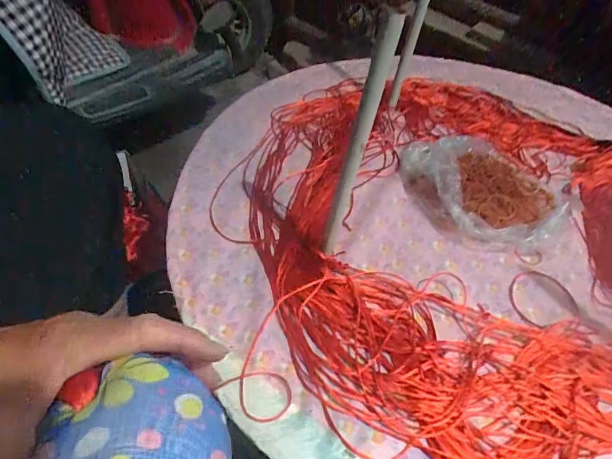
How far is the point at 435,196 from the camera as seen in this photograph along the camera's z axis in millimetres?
543

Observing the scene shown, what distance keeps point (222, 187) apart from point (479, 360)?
37.3 centimetres

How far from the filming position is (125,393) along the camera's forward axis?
7.91 inches

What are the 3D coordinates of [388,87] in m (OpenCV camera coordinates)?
(0.123, -0.212, 0.637)

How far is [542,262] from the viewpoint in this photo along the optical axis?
0.52 m

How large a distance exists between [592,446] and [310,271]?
11.86 inches

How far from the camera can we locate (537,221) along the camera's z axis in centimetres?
53.0

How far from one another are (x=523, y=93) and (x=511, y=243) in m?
0.37

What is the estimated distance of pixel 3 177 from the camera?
2.632 ft

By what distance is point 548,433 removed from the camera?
38.1cm

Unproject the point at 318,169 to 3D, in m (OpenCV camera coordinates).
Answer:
(0.017, -0.082, 0.586)

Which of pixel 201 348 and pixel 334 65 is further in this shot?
pixel 334 65

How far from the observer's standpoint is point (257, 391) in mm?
389

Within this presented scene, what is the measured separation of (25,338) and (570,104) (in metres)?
0.83

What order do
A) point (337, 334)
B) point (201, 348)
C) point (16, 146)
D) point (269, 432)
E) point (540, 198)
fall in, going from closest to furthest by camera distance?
point (201, 348) → point (269, 432) → point (337, 334) → point (540, 198) → point (16, 146)

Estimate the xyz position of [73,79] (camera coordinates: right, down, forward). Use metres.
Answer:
(-0.537, -0.347, 0.987)

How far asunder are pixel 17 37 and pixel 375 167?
0.56 m

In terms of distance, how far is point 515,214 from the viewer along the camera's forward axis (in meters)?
0.54

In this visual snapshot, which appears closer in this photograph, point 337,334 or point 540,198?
point 337,334

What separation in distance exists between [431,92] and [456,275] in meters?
0.37

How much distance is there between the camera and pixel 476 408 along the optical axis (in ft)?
1.29

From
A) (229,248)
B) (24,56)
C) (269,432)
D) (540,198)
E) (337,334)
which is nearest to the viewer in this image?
(269,432)
